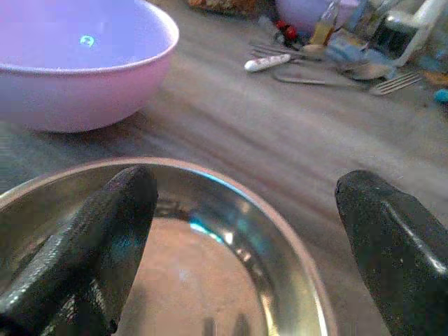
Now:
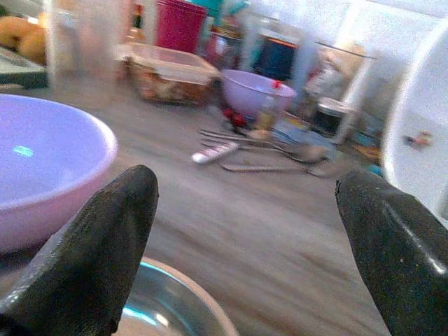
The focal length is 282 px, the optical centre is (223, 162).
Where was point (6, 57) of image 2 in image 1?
out of view
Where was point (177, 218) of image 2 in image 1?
[230, 117]
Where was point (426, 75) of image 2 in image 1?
out of view
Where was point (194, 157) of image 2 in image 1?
[244, 65]
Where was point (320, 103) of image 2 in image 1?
[387, 16]
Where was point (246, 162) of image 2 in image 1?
[299, 74]
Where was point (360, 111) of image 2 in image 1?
[434, 27]
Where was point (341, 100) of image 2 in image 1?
[414, 12]
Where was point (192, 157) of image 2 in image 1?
[242, 65]
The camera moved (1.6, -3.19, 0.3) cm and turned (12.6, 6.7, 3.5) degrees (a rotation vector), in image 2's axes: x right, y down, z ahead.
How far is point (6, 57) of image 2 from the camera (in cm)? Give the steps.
In image 1: out of view, so can't triangulate
Depth ≈ 42.4 cm
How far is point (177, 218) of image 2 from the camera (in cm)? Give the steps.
In image 1: (230, 117)
Lens distortion: small
Corrected for the turn = (230, 117) rotated by (-12.6, -6.7, -3.5) degrees = (196, 180)
Parallax in y = 180 − 218 = -38 px
Pixels from centre = 180 − 162 = 18 px
Depth = (focal length × move down − pixels from centre × move ahead) ÷ parallax = (282 × (-3.19) − 18 × 0.3) ÷ (-38) = (-899.58 − 5.4) ÷ (-38) = -904.98 ÷ (-38) = 23.8 cm
